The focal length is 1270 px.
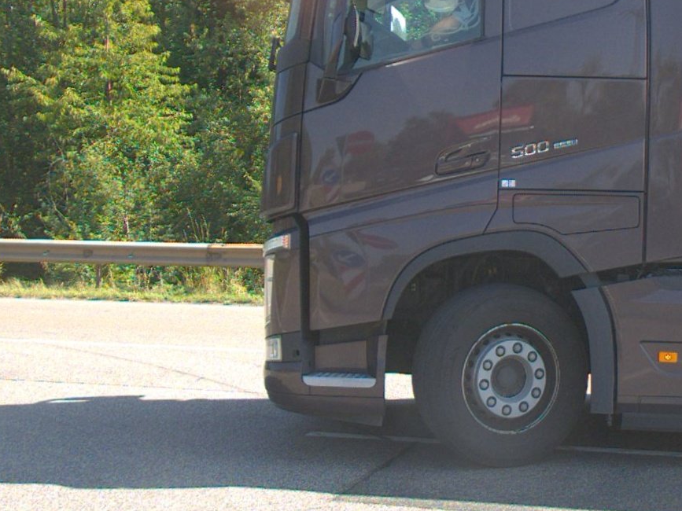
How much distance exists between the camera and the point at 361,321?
7.15 m

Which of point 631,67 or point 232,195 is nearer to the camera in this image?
point 631,67

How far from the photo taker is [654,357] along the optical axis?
6.97m

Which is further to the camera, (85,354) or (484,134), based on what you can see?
(85,354)

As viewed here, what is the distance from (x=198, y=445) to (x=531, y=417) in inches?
80.4

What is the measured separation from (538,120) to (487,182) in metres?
0.44

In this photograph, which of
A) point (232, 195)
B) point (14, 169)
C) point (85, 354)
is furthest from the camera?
point (14, 169)

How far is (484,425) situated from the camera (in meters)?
7.07

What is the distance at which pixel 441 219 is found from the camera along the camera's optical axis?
712cm

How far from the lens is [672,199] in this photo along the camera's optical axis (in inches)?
273

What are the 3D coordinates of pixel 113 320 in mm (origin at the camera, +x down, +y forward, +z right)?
(703, 14990, -2584)

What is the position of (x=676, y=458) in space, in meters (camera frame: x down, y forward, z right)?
(1.10, 7.08, 1.89)

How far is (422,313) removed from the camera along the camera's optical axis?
781 centimetres

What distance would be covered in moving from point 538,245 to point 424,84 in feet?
3.53

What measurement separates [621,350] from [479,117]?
1834 mm

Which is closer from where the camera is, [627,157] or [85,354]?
[627,157]

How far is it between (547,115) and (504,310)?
107 centimetres

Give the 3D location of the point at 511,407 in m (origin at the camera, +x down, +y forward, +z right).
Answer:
(0.81, 7.07, 0.95)

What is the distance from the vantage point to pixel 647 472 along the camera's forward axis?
6.90 m

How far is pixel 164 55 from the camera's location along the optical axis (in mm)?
33580

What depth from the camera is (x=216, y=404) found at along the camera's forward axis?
30.2ft

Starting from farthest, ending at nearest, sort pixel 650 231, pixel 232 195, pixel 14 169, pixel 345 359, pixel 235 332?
pixel 14 169 > pixel 232 195 > pixel 235 332 > pixel 345 359 > pixel 650 231

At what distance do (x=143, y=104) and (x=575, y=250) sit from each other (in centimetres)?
2227
